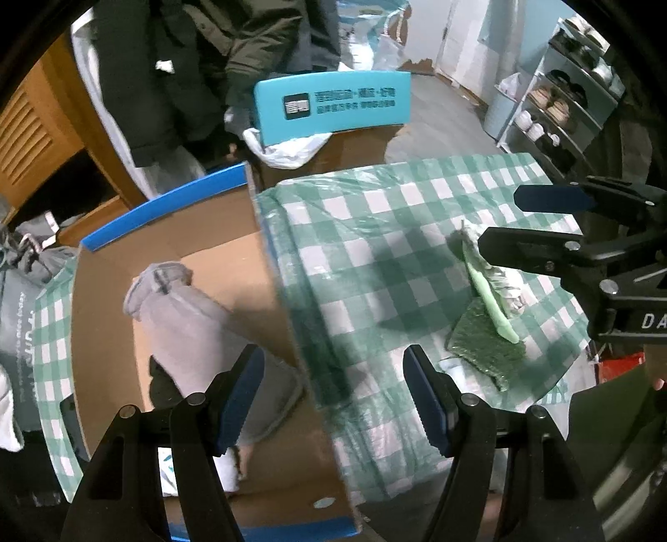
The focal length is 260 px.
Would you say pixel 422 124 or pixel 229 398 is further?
pixel 422 124

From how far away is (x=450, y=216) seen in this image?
347 mm

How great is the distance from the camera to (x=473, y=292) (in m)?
0.306

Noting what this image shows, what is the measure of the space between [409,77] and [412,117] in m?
0.741

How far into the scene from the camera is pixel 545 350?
0.260 metres

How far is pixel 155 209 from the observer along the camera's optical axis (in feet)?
0.670

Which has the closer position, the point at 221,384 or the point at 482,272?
the point at 221,384

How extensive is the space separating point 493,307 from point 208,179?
346 mm

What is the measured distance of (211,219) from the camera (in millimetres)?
250

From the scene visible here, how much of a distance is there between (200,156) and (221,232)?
598mm

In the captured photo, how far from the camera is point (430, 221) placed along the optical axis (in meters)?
0.340

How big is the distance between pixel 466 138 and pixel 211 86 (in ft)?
3.796

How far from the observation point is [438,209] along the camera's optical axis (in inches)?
13.70

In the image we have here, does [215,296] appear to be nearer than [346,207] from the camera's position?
Yes

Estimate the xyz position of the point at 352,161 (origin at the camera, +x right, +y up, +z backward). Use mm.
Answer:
(51, 304, -602)

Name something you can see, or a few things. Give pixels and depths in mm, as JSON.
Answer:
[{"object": "green checked tablecloth", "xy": [375, 234], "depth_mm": 321}, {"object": "crumpled whitish cloth", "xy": [500, 284], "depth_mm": 264}, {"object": "teal carton", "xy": [334, 100], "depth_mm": 415}, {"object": "pale green strip", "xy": [492, 304], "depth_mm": 273}, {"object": "cardboard box", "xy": [244, 285], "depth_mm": 282}]

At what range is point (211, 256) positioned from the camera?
29.3 centimetres

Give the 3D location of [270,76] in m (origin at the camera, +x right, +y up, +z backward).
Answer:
(-0.115, 0.378, -0.352)
